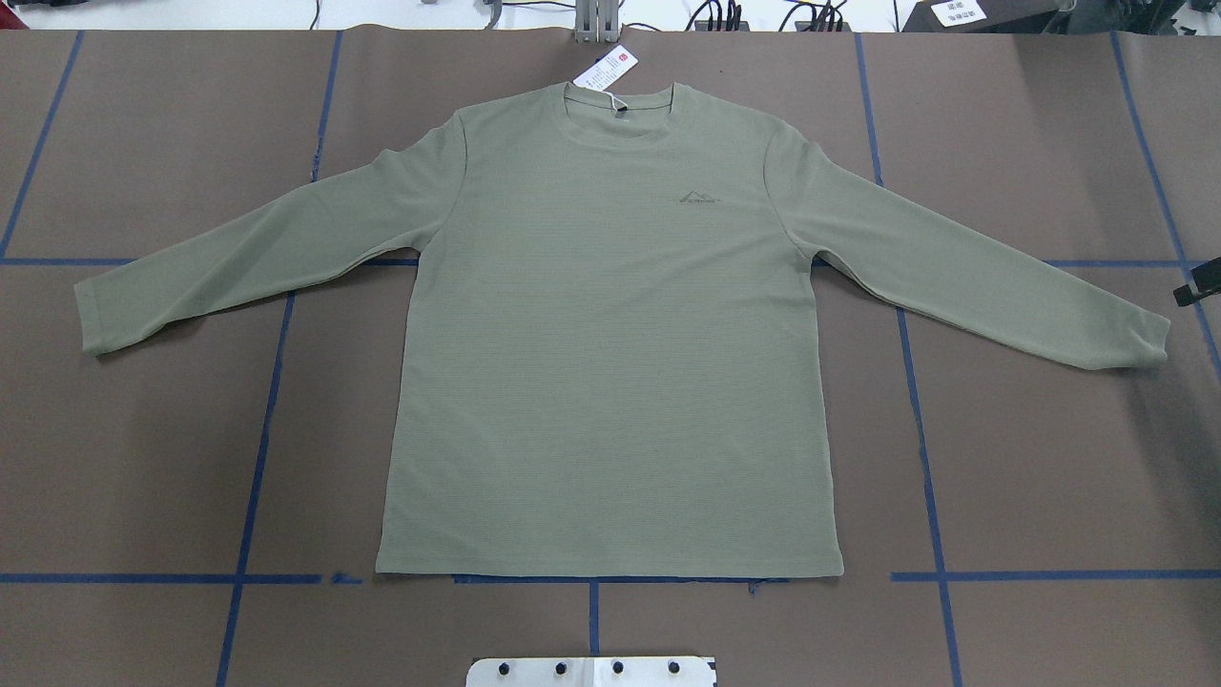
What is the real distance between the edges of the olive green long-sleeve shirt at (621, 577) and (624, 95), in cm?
67.1
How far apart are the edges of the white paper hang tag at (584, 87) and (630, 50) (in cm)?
9.5
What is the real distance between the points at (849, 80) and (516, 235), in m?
0.565
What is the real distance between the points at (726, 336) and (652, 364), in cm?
10.2
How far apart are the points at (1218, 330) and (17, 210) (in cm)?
160.6
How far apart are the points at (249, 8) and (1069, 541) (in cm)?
150.9
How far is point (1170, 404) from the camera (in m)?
0.835
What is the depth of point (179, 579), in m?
0.750
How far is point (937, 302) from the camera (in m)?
0.880
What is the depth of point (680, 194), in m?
0.935
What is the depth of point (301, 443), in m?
0.809
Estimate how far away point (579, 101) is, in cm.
98.3
